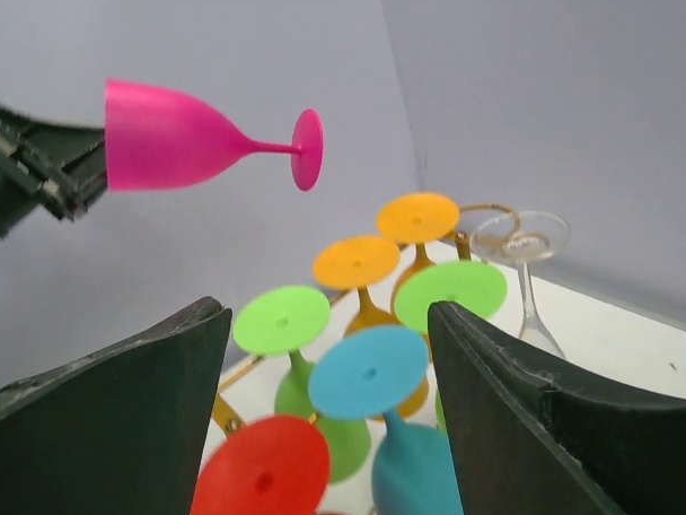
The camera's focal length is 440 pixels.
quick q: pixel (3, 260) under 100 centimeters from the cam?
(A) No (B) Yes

(B) Yes

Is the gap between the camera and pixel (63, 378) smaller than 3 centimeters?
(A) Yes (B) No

(B) No

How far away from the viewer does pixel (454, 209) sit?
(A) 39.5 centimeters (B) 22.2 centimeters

(A) 39.5 centimeters

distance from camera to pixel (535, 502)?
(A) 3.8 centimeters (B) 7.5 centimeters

(B) 7.5 centimeters

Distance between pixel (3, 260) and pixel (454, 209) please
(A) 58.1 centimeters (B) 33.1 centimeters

(A) 58.1 centimeters

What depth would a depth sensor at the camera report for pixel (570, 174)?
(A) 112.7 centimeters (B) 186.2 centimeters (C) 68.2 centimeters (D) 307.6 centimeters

(C) 68.2 centimeters

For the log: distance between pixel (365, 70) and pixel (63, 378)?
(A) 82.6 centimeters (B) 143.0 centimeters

(A) 82.6 centimeters

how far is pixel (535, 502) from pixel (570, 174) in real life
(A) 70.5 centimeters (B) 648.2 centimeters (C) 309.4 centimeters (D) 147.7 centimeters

(A) 70.5 centimeters

